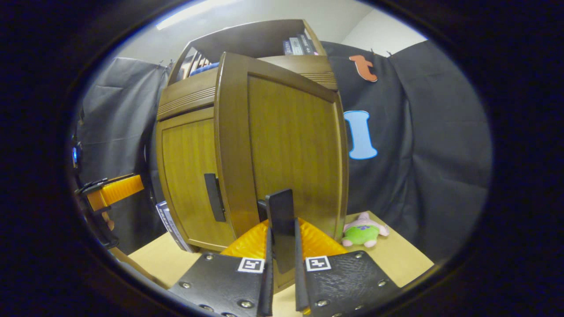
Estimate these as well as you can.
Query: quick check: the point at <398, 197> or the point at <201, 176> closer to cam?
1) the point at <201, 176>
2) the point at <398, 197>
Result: 1
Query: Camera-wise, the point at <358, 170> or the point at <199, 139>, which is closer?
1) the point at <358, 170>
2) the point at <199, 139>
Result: 2
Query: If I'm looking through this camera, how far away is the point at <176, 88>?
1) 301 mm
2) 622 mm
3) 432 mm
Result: 1
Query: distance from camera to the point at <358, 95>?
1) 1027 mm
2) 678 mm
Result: 2
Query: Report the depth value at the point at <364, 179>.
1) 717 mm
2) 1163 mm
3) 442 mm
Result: 1
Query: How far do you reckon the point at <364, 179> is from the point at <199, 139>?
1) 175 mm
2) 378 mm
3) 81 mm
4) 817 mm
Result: 4
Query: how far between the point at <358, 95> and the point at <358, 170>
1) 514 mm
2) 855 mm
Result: 1
